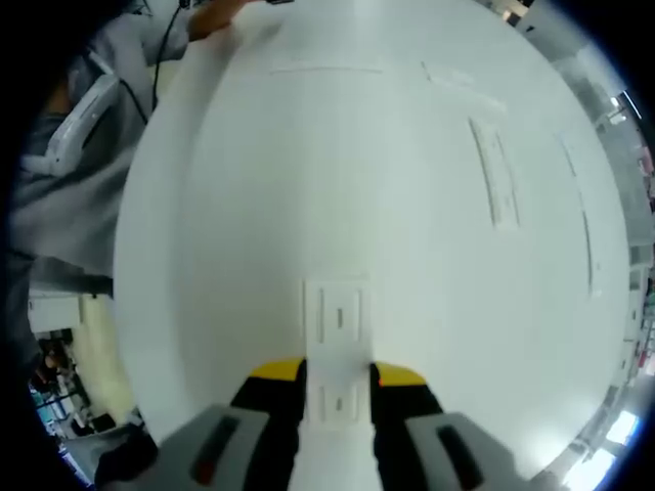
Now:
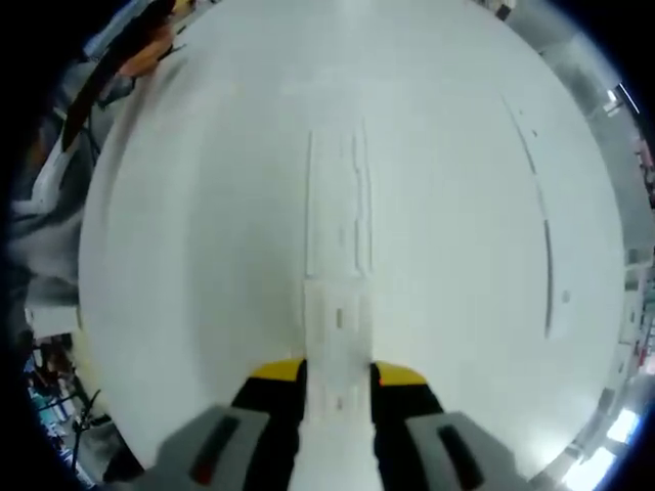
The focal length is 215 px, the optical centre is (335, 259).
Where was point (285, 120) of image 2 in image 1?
[451, 109]
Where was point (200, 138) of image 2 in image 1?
[368, 95]
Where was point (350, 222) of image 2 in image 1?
[512, 201]
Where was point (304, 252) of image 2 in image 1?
[493, 218]
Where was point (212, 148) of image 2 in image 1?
[390, 109]
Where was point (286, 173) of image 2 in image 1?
[469, 153]
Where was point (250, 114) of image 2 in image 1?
[417, 91]
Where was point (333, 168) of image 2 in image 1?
[496, 159]
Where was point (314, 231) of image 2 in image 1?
[496, 204]
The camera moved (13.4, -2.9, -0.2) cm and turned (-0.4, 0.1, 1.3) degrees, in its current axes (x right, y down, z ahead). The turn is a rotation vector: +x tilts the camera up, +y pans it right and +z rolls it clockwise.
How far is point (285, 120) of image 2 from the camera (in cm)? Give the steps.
Match in image 1: (451, 109)
Lens distortion: too large to triangulate
Estimated depth ≈ 13.3 cm
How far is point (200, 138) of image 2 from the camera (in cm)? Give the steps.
Match in image 1: (368, 95)
Lens distortion: too large to triangulate
Estimated depth ≈ 13.0 cm
